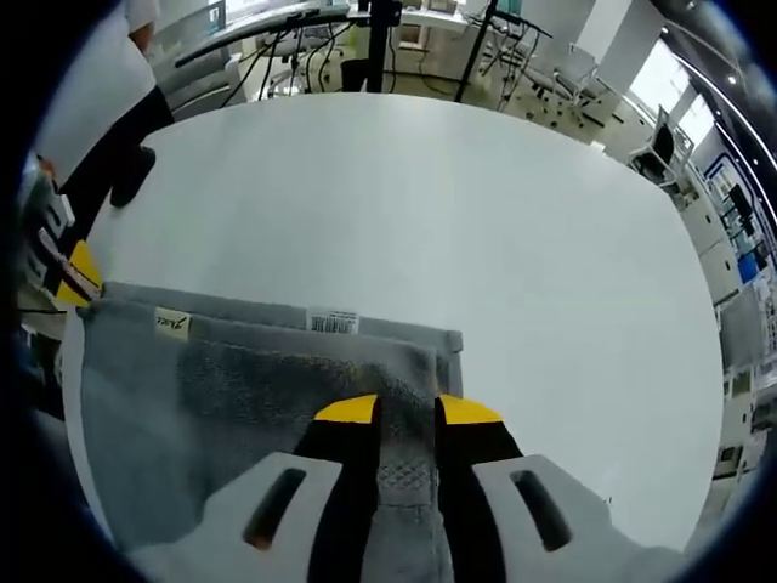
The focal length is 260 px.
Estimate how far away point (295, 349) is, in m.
0.137
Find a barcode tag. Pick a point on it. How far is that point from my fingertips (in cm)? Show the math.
Where the fingertips would meet: at (421, 387), depth ≈ 12.8 cm
Barcode tag: at (322, 318), depth ≈ 14.8 cm
Forward = object depth - fingertip depth = 14.8 - 12.8 = 2.0 cm
Right of the fingertips ≈ -5.8 cm
Down from the fingertips ≈ -3.4 cm
Distance = √(forward² + right² + down²) = √(2.0² + (-5.8)² + (-3.4)²) = 7.0 cm
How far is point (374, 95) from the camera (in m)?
0.261
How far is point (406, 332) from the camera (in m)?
0.152
